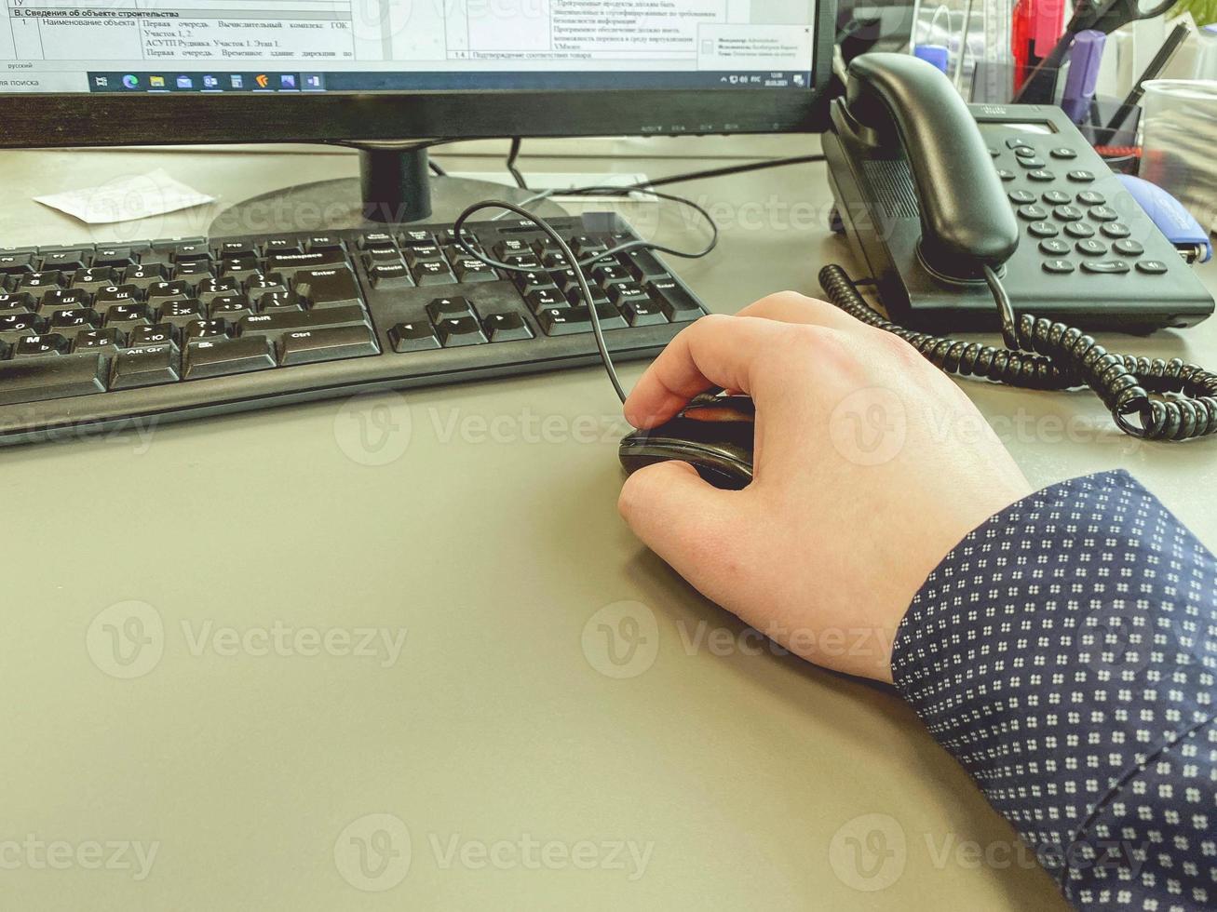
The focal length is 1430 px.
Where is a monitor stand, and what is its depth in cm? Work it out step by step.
Position in the image: (372, 198)
Edges: (212, 222), (565, 210)
Span in pixels = sqrt((565 - 212)^2 + (222 - 210)^2) = 353 px
Actual span: about 22.2 cm
Distance = focal length * actual span / span in pixels = 1430 * 22.2 / 353 = 89.9 cm
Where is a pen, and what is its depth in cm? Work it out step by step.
Position in the image: (1149, 75)
Edges: (1110, 133), (1184, 24)
Span in pixels = sqrt((1184 - 1110)^2 + (133 - 24)^2) = 132 px
Actual span: about 9.7 cm
Distance = focal length * actual span / span in pixels = 1430 * 9.7 / 132 = 105.1 cm
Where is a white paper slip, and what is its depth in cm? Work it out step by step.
Position in the image: (127, 198)
Edges: (34, 201), (214, 197)
Span in pixels = sqrt((214 - 34)^2 + (201 - 197)^2) = 180 px
Actual span: about 11.9 cm
Distance = focal length * actual span / span in pixels = 1430 * 11.9 / 180 = 94.5 cm
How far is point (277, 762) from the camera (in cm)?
55.2
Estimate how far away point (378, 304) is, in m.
0.750
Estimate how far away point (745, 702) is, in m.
0.578
